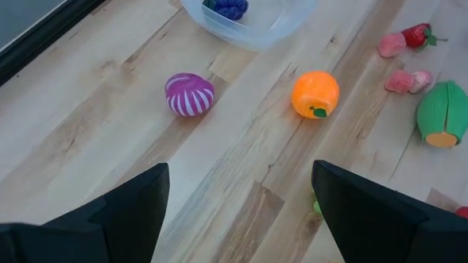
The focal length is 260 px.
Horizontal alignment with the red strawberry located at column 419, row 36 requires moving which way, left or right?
That's right.
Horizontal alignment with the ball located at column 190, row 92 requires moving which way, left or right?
That's left.
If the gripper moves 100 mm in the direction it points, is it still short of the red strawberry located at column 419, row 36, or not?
Yes
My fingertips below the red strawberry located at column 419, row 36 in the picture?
Yes.
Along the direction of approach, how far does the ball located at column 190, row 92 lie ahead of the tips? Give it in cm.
Looks like 17.2 cm.
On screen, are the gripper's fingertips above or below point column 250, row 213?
The gripper's fingertips appear above point column 250, row 213 in the image.
